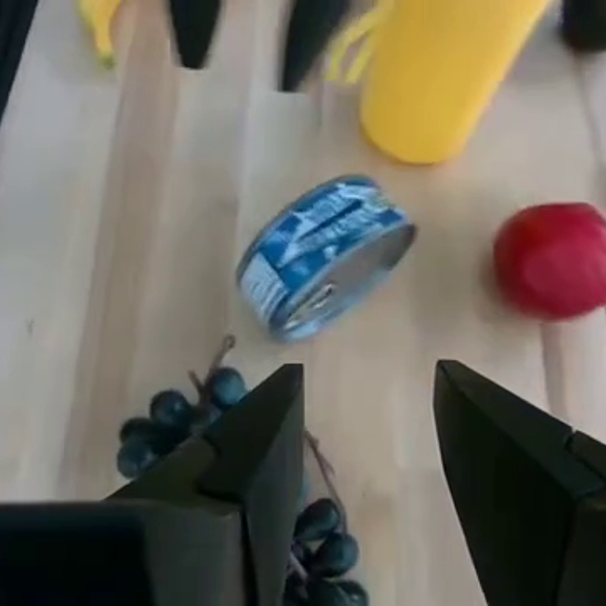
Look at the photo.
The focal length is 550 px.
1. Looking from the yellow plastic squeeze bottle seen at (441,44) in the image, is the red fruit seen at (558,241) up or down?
down
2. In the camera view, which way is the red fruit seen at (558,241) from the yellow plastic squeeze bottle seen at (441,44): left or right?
right
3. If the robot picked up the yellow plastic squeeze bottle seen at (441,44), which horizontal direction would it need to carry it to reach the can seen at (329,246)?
left
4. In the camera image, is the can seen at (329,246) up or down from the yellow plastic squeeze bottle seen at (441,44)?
down
